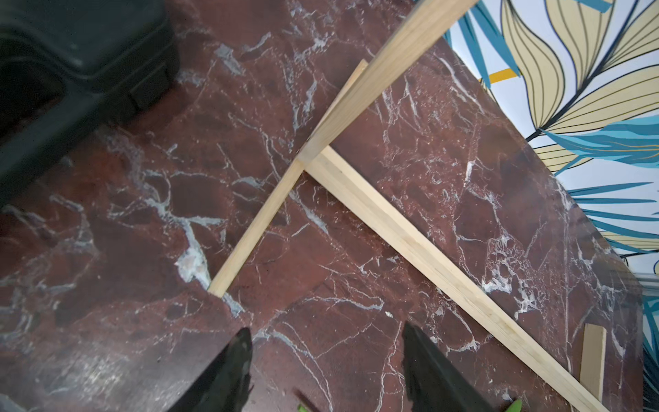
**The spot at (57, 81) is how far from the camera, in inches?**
5.4 inches

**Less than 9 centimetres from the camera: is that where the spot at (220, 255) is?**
no

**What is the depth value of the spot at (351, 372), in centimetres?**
23.1 centimetres

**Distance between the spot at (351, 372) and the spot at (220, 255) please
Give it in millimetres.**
167 millimetres

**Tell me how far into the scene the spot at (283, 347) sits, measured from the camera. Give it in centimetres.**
20.8 centimetres

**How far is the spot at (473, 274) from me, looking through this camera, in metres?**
0.325 metres

